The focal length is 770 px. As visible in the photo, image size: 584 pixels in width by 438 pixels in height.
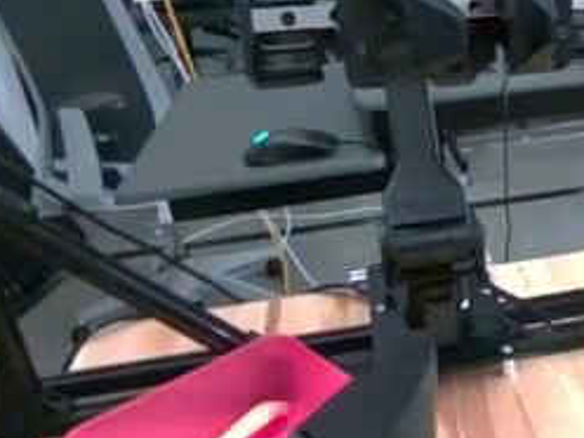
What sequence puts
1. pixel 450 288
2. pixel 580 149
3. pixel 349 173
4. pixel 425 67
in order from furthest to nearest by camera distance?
pixel 580 149, pixel 349 173, pixel 450 288, pixel 425 67

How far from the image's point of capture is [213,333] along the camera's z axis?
0.685m

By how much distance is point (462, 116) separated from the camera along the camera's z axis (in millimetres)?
1020

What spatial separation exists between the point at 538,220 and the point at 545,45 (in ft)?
8.941

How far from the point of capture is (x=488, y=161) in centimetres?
347.0

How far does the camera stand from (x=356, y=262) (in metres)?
2.780

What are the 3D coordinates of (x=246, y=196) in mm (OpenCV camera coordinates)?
(-55, -30, 1079)

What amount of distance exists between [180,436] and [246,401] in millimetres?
58

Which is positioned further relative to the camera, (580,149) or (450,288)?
(580,149)

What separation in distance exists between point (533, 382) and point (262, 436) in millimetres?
231

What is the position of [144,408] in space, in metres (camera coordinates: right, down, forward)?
(-0.105, 0.143, 0.617)

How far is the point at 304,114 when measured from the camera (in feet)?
4.161

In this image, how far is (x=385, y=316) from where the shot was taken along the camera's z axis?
0.739 m

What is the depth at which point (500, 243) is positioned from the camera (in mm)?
2731

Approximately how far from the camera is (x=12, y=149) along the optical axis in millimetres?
3390

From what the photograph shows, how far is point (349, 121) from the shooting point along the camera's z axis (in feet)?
3.850

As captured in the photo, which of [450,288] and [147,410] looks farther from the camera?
[450,288]

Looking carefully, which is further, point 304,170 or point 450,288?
point 304,170

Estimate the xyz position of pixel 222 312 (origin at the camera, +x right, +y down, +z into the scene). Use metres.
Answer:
(-0.069, 0.101, 0.871)

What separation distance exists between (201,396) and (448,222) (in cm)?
24.1

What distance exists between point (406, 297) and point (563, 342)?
0.153m

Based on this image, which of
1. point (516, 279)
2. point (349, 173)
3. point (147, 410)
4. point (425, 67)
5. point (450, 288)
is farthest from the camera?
point (349, 173)

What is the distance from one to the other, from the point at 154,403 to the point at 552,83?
67.2cm
